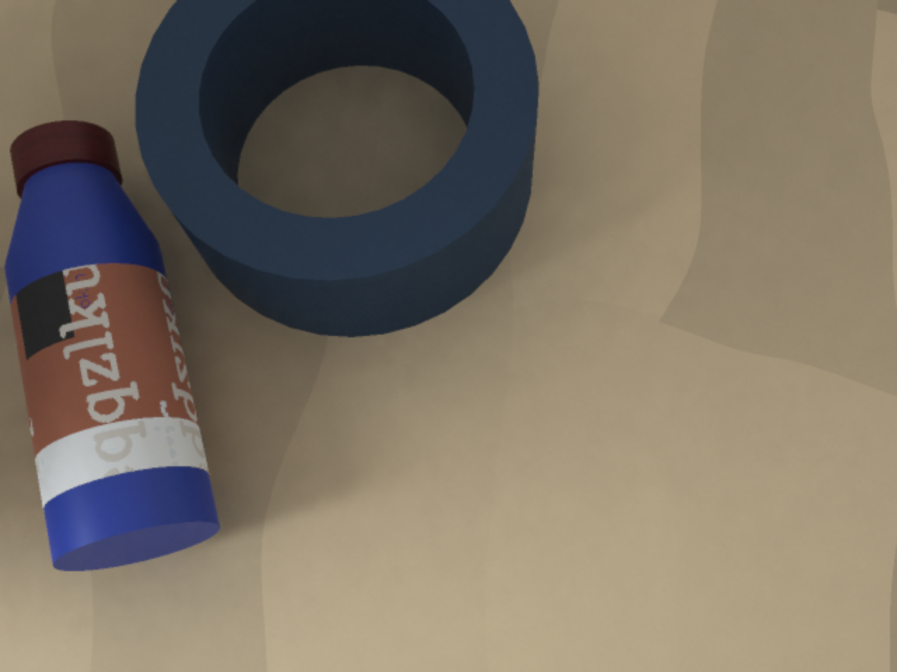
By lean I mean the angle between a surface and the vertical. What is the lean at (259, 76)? 0°
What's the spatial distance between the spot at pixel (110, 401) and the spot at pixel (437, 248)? 0.09 m
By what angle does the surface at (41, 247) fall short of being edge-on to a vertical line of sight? 77°
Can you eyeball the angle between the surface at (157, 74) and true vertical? 90°
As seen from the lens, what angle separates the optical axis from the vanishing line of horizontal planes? 72°
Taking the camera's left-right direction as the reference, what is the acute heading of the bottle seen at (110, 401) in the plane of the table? 74°
